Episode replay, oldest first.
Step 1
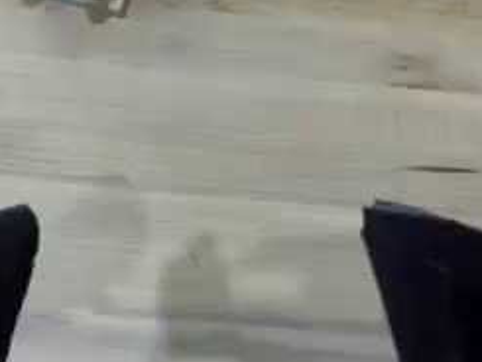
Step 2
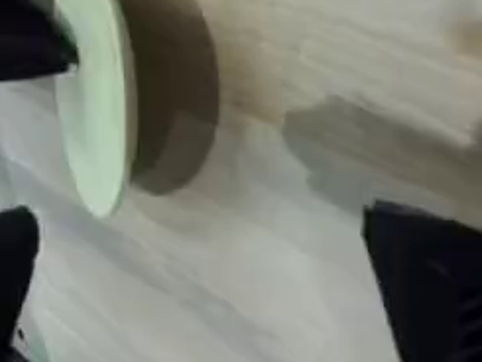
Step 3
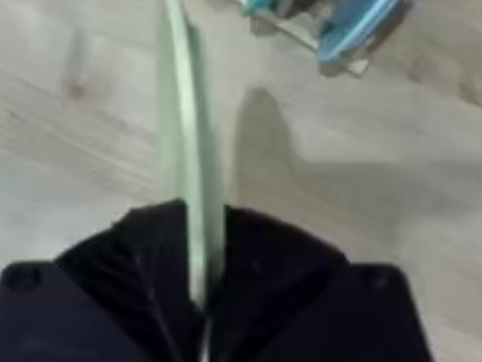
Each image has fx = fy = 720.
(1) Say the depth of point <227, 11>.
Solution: Depth: 46 centimetres.
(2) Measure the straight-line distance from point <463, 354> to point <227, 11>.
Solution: It comes to 26 centimetres.
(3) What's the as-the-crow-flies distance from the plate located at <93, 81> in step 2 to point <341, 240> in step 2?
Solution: I'd say 13 centimetres.
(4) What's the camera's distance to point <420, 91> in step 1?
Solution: Depth: 53 centimetres.
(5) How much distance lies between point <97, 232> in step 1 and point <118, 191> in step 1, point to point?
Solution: approx 3 centimetres
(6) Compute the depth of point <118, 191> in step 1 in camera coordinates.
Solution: Somewhere near 51 centimetres.
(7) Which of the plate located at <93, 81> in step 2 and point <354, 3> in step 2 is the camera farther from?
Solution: The more distant is the plate located at <93, 81> in step 2.
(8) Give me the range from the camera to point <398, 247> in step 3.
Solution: It's 46 centimetres away.
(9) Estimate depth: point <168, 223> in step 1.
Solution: I'd say 51 centimetres.
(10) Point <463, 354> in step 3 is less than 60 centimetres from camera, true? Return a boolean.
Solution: true
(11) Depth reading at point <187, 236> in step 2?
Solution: About 33 centimetres from the camera.
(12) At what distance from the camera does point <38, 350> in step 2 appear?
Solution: 48 centimetres or so.
